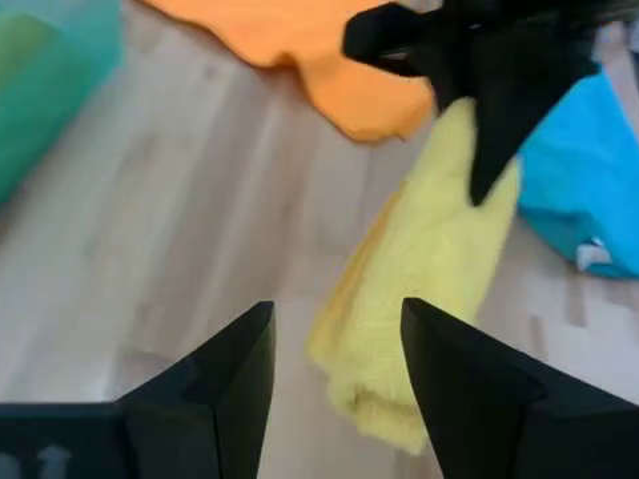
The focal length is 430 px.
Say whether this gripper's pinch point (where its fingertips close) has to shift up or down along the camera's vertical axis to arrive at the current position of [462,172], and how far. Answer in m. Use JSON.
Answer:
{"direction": "up", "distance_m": 0.049}

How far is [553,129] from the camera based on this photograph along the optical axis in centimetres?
40.2

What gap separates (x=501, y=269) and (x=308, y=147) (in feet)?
0.568

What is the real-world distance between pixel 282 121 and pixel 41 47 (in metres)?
0.178

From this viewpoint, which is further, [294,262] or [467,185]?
[294,262]

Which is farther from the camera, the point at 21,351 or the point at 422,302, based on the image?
the point at 21,351

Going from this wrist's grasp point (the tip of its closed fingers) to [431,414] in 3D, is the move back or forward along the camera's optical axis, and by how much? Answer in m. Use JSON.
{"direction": "back", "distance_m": 0.021}

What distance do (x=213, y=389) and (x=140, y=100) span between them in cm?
32.0

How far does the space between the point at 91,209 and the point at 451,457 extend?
0.270 meters

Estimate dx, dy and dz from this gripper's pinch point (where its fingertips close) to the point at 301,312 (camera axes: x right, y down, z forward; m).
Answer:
(-0.016, 0.026, 0.166)

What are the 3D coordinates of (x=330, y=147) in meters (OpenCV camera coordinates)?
(0.009, -0.074, 0.346)

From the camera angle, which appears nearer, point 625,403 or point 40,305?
point 625,403

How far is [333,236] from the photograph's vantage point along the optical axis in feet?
1.009

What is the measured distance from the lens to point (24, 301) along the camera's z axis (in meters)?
0.240

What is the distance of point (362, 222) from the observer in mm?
319

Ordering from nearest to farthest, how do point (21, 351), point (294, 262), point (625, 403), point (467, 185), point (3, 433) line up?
point (3, 433)
point (625, 403)
point (467, 185)
point (21, 351)
point (294, 262)

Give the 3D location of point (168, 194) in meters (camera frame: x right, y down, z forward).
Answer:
(-0.105, -0.031, 0.294)

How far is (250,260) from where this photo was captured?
0.934ft

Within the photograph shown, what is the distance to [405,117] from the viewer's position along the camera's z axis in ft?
1.229

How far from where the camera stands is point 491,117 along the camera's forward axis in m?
0.192

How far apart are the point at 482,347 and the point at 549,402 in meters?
0.019

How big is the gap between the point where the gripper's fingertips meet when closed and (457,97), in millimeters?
142

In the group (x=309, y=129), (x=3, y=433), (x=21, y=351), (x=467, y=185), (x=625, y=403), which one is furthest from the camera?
(x=309, y=129)

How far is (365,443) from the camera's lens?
0.812 feet

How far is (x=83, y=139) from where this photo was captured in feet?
0.982

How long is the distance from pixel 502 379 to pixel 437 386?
2.1 centimetres

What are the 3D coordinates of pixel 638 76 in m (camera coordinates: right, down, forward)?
(0.349, -0.179, 0.488)
